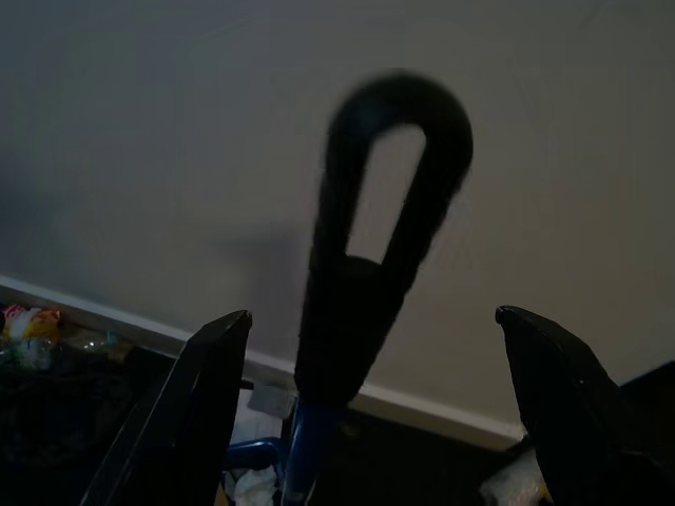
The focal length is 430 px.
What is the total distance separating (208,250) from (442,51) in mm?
330

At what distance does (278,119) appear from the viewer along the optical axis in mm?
333

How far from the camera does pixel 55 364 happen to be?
0.677 m

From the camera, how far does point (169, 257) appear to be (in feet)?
1.708

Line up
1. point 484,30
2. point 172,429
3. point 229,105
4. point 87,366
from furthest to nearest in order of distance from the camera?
1. point 87,366
2. point 229,105
3. point 484,30
4. point 172,429

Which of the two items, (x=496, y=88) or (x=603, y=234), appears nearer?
(x=496, y=88)

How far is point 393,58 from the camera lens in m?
0.276

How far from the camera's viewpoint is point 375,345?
0.100m

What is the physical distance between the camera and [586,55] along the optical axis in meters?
0.252

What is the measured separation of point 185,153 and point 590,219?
1.140ft

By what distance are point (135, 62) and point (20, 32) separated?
0.092 meters

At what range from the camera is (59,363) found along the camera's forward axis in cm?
68.0

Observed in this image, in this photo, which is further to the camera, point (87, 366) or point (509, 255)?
point (87, 366)

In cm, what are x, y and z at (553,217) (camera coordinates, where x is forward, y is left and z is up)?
(34.4, -17.8, 2.5)

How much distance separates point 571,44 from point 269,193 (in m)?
0.257

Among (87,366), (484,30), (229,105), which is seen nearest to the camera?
(484,30)

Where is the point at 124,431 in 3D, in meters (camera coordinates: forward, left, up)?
(0.069, 0.034, -0.030)

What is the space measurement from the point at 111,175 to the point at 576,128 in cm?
41.5

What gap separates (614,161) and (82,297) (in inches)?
28.26

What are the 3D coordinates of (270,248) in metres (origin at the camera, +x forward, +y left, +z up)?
(0.456, 0.067, 0.000)

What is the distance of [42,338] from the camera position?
2.257 ft

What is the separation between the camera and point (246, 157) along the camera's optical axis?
1.218 feet

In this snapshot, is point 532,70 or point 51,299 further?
point 51,299
